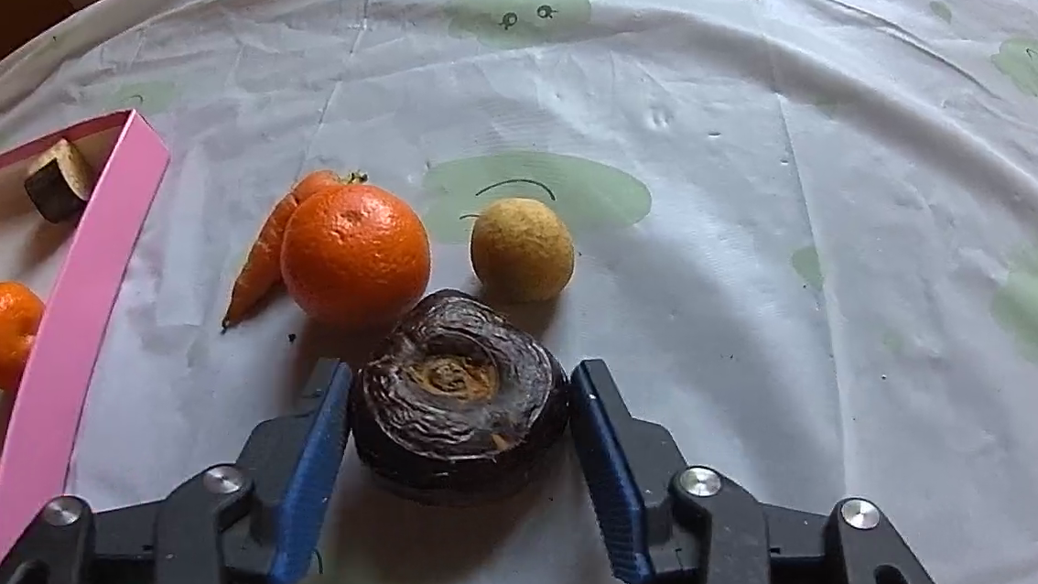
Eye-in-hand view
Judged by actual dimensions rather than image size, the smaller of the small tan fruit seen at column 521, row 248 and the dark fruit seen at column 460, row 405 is the small tan fruit.
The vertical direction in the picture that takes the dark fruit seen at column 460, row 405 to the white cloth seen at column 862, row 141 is up.
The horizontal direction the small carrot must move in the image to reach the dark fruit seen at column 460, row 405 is right.
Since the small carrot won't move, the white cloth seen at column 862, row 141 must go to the left in the image to meet it.
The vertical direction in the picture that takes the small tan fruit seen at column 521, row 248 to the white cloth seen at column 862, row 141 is up.
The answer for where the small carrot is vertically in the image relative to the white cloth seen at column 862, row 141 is down.
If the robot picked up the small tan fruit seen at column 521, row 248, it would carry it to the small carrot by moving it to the left in the frame.
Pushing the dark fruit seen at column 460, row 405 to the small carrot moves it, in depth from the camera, farther
